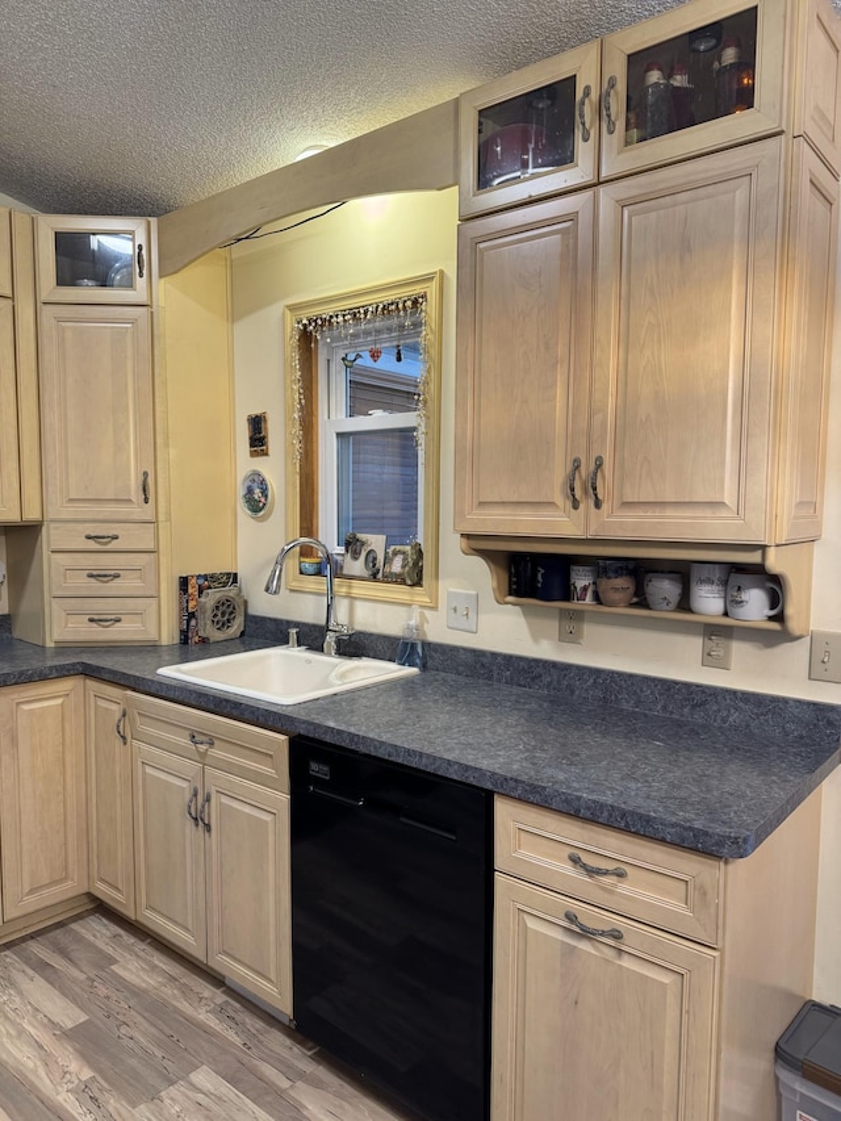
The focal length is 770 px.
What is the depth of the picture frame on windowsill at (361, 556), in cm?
265.2
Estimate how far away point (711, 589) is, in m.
1.719
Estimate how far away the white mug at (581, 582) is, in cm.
193.4
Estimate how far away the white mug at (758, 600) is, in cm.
167.4
